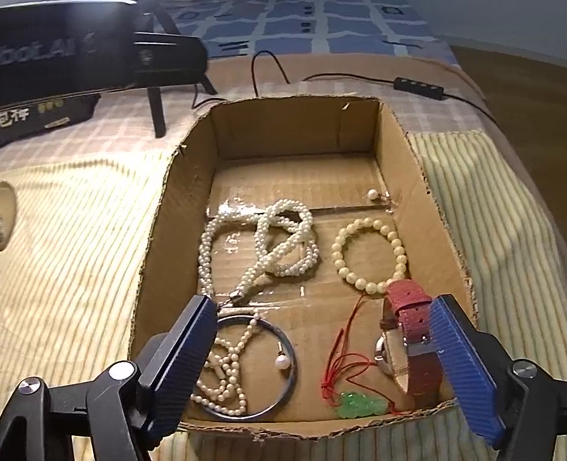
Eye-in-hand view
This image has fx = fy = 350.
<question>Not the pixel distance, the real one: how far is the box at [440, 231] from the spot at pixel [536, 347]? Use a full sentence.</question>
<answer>The straight-line distance between the box at [440, 231] and the spot at pixel [536, 347] is 11.7 centimetres.</answer>
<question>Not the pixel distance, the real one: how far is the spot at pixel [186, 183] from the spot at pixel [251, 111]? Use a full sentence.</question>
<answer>The straight-line distance between the spot at pixel [186, 183] and the spot at pixel [251, 111] is 9.2 centimetres.</answer>
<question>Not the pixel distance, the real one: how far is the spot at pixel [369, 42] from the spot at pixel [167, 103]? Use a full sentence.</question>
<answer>The straight-line distance between the spot at pixel [369, 42] and the spot at pixel [167, 103] is 40.1 centimetres.</answer>
